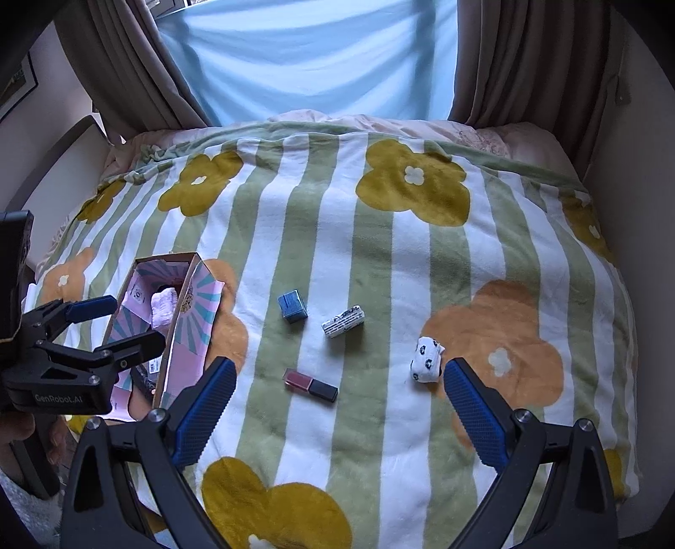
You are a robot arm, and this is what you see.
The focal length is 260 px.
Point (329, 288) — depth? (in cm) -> Somewhere near 44 cm.
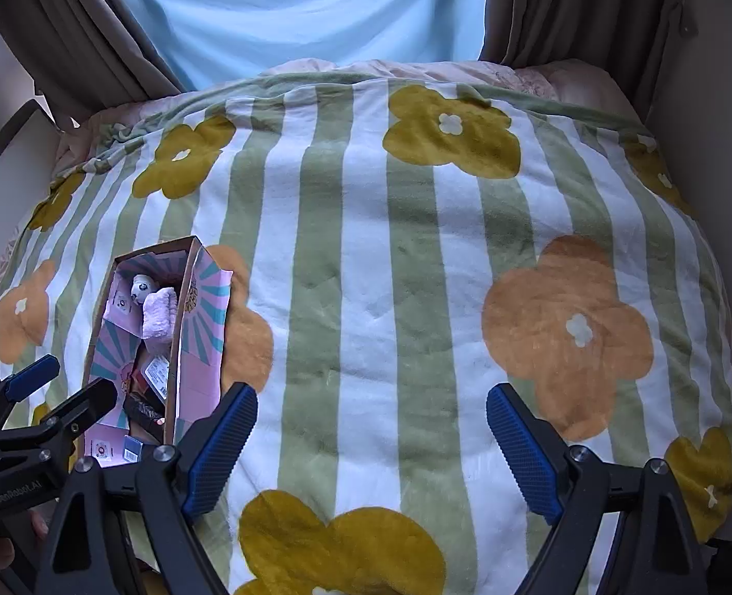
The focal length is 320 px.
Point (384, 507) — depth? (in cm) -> Somewhere near 29 cm.
